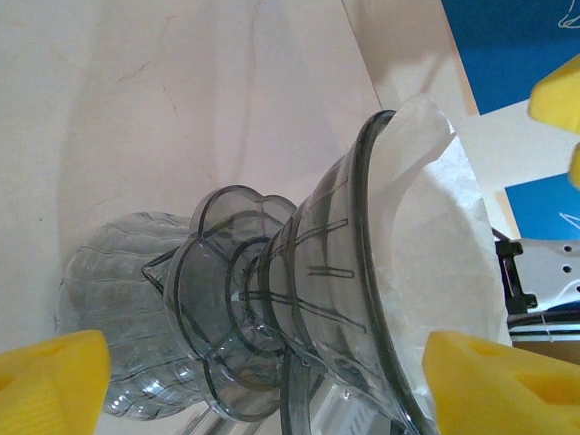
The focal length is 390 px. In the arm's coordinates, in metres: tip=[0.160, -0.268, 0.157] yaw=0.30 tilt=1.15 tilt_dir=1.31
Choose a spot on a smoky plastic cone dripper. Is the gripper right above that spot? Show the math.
Smoky plastic cone dripper: at (339, 265)
Spot straight below the gripper: (26, 368)
Error right in the picture ≈ 0.006 m
Error up in the picture ≈ 0.018 m
Picture right, in the arm's axes = (cos(yaw), sin(yaw)) = (cos(0.30), sin(0.30)) = (0.955, 0.296)
Picture up, in the arm's axes = (-sin(yaw), cos(yaw)) = (-0.296, 0.955)
Move = error right × picture right + error up × picture up = 0.006 × (0.955, 0.296) + 0.018 × (-0.296, 0.955) = (0.000, 0.019) m
Goal = tip + move = (0.160, -0.268) + (0.000, 0.019) = (0.160, -0.249) m
Distance to move = √(0.000² + 0.019²) = 0.019 m
Lined up (within 0.02 m)? 0.019 < 0.02, so yes
